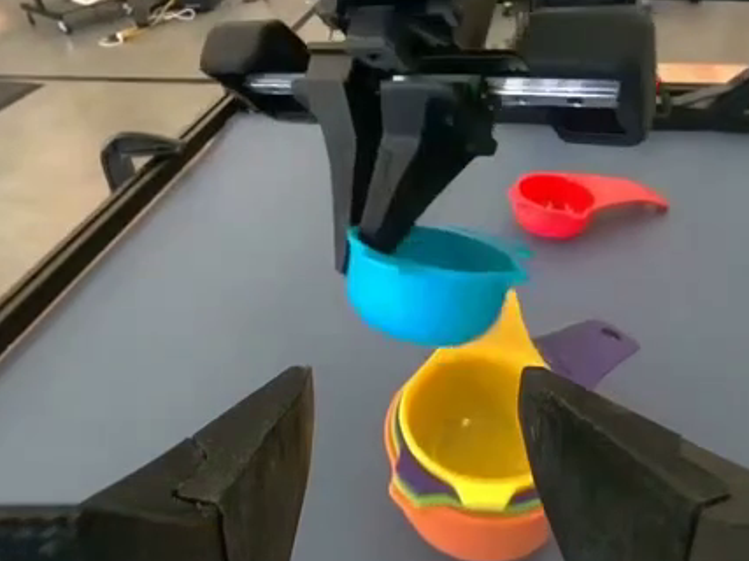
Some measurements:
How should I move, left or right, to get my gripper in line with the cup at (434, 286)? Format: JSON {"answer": "right"}
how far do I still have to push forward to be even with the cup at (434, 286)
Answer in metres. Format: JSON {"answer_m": 0.085}
